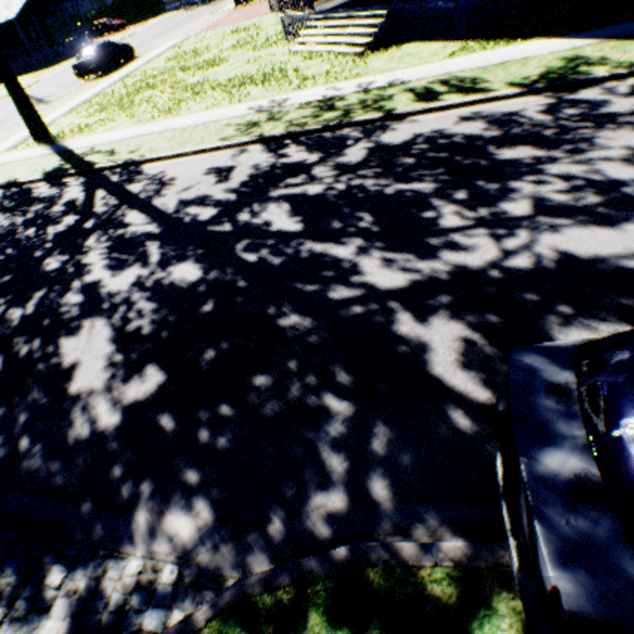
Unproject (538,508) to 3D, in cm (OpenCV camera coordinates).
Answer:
(111, 96, 267)

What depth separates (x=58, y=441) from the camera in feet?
17.2

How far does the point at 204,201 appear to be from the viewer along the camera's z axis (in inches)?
363

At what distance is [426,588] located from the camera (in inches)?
137

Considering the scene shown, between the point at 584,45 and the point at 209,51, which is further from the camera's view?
the point at 209,51

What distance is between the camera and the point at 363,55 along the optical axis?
14973 mm

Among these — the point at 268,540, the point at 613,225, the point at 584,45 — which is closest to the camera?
the point at 268,540

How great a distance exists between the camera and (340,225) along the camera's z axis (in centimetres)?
737

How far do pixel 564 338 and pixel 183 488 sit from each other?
3.91 meters

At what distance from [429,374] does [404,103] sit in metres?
7.78

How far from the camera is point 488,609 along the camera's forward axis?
3.34 meters

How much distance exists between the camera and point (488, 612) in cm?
333

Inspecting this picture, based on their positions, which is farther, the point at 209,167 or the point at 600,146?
the point at 209,167

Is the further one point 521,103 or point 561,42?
point 561,42

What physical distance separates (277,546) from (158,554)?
1030 mm

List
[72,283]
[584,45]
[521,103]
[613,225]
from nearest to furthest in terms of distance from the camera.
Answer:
[613,225]
[72,283]
[521,103]
[584,45]

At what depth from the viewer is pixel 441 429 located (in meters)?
4.46

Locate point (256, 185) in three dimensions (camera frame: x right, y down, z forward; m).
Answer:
(-1.23, -2.66, 9.25)

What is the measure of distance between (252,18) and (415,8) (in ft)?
66.2

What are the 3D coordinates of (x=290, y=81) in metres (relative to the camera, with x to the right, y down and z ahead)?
(-0.86, -7.63, 14.62)

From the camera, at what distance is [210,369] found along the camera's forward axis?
5.58 meters

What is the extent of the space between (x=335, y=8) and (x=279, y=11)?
3.24 metres

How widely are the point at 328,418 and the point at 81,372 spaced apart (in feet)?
11.3
